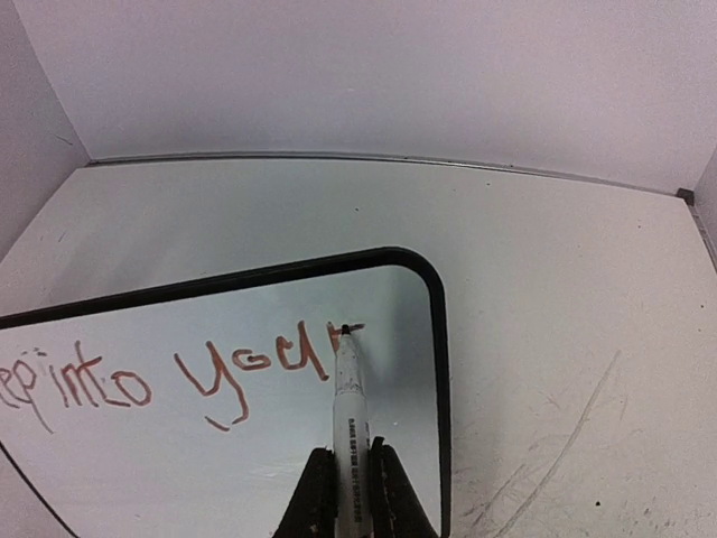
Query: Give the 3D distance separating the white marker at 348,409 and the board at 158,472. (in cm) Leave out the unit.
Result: 14.7
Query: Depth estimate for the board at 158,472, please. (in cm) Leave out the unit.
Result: 17.4
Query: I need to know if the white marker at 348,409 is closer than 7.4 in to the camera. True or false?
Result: true
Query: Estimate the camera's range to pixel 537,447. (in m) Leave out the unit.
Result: 0.261
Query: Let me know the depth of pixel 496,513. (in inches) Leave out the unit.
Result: 9.2
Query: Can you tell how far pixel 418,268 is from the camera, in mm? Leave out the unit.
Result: 141
